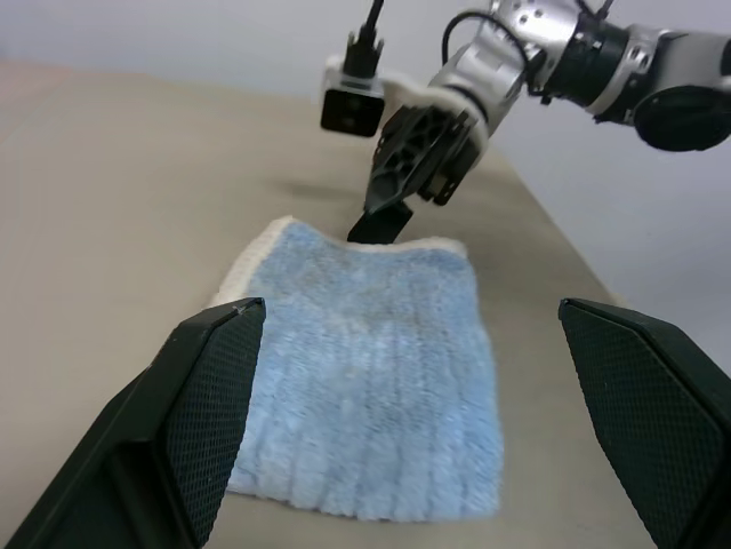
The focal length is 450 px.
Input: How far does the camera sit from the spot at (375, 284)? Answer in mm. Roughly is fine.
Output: 249 mm
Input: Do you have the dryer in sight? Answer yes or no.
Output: no
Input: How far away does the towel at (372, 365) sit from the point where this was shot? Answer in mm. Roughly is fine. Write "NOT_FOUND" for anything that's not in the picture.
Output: 196 mm
